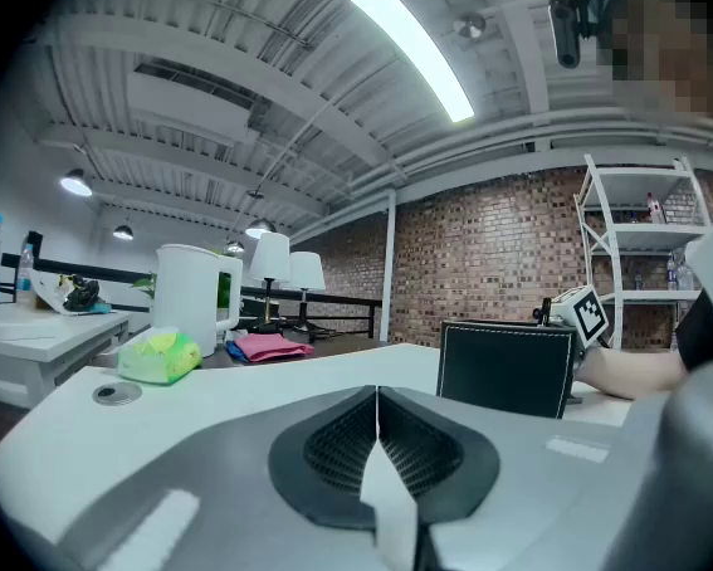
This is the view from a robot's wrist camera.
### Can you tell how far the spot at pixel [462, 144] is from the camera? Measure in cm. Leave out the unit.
191.0

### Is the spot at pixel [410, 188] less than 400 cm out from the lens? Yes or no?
yes

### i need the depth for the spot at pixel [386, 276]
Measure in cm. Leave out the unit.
279.6

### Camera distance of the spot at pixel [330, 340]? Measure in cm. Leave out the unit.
69.8

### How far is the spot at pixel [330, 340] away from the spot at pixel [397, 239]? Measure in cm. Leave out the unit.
249.0

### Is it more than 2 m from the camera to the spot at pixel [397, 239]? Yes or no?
yes

